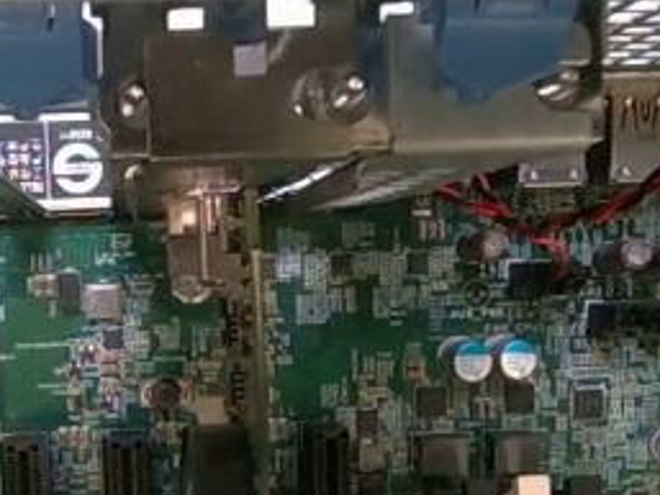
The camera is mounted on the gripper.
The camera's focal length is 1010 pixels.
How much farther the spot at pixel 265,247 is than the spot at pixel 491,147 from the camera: 4.1 in.
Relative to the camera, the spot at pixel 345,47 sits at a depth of 3.9 in.
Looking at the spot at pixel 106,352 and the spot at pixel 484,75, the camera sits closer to the spot at pixel 484,75.
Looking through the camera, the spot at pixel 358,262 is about 8.4 in away.
